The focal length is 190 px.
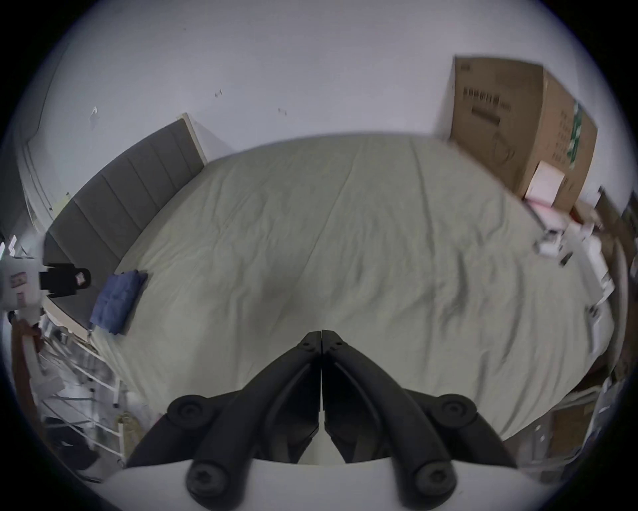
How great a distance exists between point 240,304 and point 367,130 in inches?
38.74

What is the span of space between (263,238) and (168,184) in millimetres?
791

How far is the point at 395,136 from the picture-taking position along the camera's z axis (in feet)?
2.433

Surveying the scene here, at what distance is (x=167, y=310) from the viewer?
0.302 metres

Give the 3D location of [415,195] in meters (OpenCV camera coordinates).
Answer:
(0.240, -0.149, 0.416)

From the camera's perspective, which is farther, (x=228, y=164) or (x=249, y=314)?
(x=228, y=164)

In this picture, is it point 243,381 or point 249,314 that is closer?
point 243,381

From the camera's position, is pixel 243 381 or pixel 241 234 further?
pixel 241 234

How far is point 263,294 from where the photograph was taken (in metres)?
0.304

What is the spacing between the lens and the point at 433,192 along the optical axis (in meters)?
0.419

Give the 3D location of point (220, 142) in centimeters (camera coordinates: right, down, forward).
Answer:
(-59.6, -68.7, 91.3)

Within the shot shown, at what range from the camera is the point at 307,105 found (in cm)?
75.5

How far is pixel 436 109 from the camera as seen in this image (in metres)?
0.659

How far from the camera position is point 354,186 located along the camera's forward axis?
471mm

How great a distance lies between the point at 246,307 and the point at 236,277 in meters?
0.073

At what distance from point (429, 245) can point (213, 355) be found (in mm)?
420

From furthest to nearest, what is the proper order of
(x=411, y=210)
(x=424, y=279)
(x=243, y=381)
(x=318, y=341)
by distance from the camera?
(x=411, y=210) → (x=424, y=279) → (x=243, y=381) → (x=318, y=341)

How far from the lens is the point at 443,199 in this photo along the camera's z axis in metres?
0.396

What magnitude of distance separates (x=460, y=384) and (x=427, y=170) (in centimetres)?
57.5

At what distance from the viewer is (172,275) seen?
0.365 meters

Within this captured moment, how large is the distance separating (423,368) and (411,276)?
5.74 inches

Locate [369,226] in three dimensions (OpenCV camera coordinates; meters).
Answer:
(0.101, -0.058, 0.368)

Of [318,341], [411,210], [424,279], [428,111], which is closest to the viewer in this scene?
[318,341]
